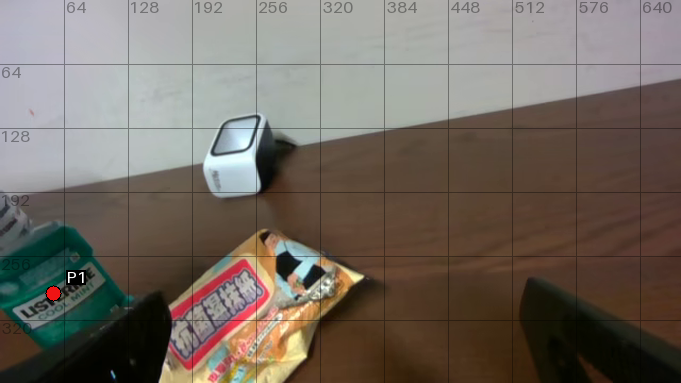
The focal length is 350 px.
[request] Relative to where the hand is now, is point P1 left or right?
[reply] left
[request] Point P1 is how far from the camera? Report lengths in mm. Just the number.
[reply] 262
